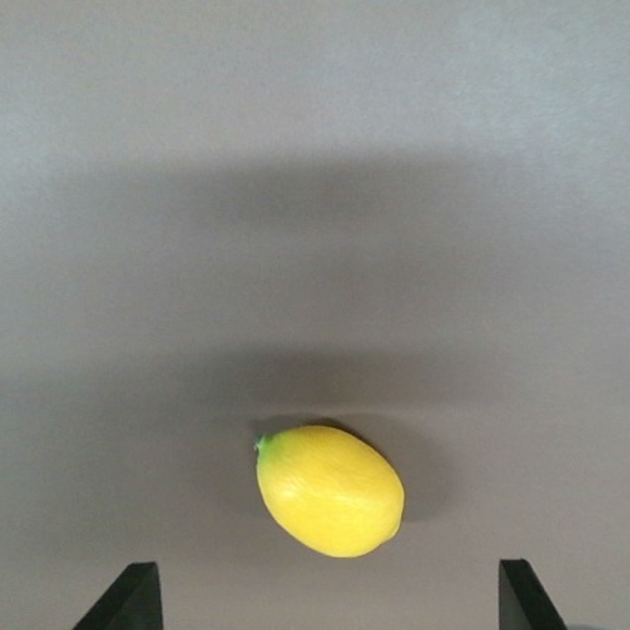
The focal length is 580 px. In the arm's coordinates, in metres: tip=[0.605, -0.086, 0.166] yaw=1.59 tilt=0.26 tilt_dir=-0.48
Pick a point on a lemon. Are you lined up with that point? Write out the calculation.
Lemon: pixel (330, 491)
Spot straight below the gripper: (382, 371)
Offset right in the picture ≈ -0.022 m
Offset up in the picture ≈ -0.047 m
Picture right, in the arm's axes = (cos(yaw), sin(yaw)) = (cos(1.59), sin(1.59)) = (-0.019, 1.000)
Picture up, in the arm's axes = (-sin(yaw), cos(yaw)) = (-1.000, -0.019)
Move = offset right × picture right + offset up × picture up = -0.022 × (-0.019, 1.000) + (-0.047) × (-1.000, -0.019) = (0.047, -0.021) m
New position = tip + move = (0.605, -0.086) + (0.047, -0.021) = (0.652, -0.107) m
Length of the move = √(0.047² + (-0.021)²) = 0.051 m
Lined up (within 0.02 m)? 0.051 ≥ 0.02, so no
